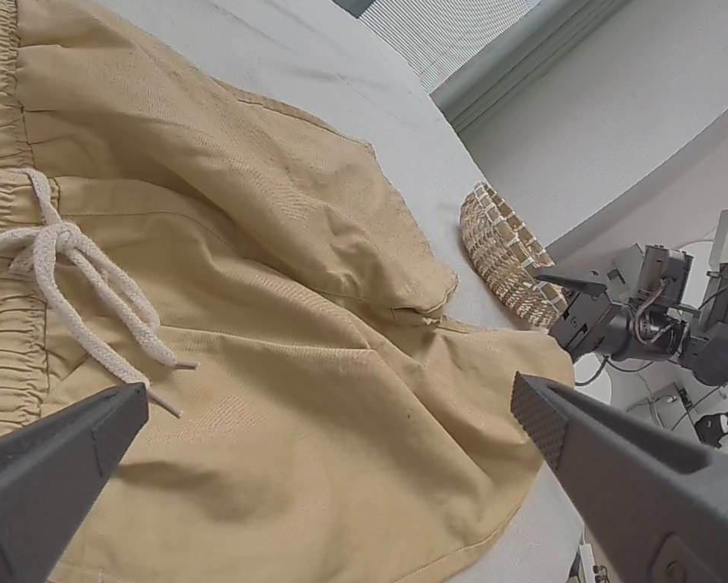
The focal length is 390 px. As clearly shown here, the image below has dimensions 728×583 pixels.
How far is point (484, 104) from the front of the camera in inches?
69.53

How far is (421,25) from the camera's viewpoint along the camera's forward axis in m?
1.34

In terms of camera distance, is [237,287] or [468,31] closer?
[237,287]

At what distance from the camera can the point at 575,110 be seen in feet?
5.58

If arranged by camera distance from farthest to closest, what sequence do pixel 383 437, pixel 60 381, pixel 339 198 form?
pixel 339 198 → pixel 383 437 → pixel 60 381

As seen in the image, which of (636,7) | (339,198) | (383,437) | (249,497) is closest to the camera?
(249,497)

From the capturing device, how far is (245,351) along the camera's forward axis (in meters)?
0.21

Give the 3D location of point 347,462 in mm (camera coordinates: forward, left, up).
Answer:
(240, 8, -106)

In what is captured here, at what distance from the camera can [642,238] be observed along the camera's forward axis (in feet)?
6.94

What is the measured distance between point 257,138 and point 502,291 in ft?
1.39

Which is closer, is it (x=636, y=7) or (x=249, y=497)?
(x=249, y=497)

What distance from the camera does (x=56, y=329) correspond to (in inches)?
5.18

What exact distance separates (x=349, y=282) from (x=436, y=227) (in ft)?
1.05

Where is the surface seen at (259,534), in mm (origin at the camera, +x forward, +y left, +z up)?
(168, 44, -113)

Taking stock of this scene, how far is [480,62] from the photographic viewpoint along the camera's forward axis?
61.25 inches

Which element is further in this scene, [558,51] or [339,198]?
[558,51]

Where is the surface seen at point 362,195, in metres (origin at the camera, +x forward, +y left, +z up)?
(0.406, 0.001, 0.100)

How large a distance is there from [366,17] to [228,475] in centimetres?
150.7

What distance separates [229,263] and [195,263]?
0.02 meters

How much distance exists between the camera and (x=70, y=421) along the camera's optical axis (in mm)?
66

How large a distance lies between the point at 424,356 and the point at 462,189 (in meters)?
0.57

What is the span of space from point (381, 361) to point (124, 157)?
193 mm

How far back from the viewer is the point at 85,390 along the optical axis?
13.3 cm
